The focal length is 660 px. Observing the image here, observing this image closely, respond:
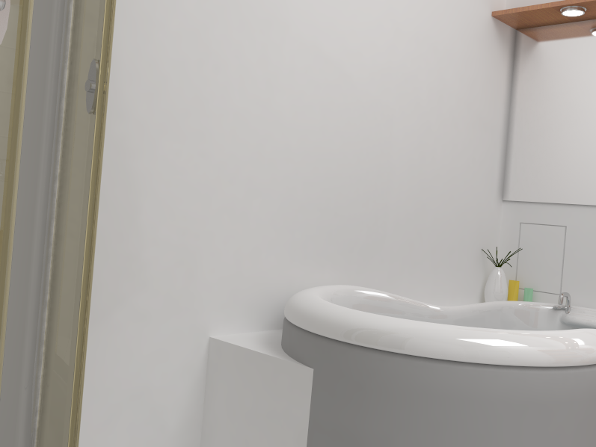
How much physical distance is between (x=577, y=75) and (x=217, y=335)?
217 cm

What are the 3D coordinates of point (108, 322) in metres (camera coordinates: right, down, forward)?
(-0.52, 0.27, 1.84)

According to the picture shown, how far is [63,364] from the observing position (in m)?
1.37

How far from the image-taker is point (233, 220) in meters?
2.13

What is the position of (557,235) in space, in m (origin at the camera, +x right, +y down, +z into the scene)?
(1.26, 0.06, 3.19)

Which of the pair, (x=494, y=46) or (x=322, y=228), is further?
(x=494, y=46)

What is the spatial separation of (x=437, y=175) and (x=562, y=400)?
1485 mm

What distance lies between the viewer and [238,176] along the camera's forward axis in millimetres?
2132

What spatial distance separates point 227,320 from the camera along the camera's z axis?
2.15 meters

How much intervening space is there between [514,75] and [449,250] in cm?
103

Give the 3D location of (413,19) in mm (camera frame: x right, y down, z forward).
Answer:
(484, -851, 2736)

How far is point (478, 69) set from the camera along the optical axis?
10.3 feet

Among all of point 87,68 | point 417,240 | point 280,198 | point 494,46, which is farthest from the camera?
point 494,46

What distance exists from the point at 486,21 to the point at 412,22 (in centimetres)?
62

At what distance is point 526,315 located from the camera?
3.03 m

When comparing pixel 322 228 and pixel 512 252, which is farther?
pixel 512 252

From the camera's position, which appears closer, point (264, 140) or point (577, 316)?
point (264, 140)

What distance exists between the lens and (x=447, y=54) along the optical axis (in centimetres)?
293

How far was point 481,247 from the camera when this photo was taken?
10.7ft

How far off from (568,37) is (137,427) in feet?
8.65

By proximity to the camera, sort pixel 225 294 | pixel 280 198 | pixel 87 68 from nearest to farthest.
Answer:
pixel 87 68, pixel 225 294, pixel 280 198

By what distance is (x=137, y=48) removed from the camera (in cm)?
184

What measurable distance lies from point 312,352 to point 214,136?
0.73 metres
